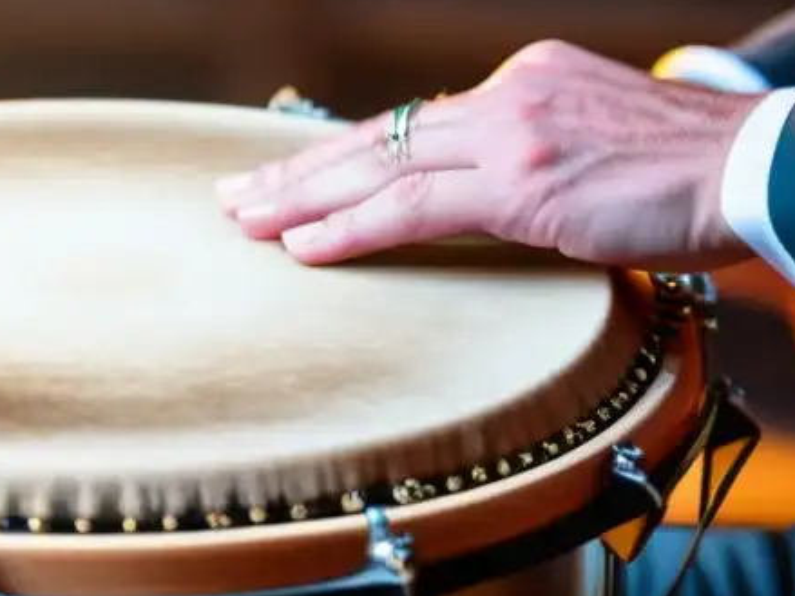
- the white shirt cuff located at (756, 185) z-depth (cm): 86.1
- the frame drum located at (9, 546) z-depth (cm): 77.6
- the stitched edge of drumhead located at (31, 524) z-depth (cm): 78.2
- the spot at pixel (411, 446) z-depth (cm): 80.6
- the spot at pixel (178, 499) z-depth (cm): 78.5
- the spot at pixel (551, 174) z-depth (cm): 89.8
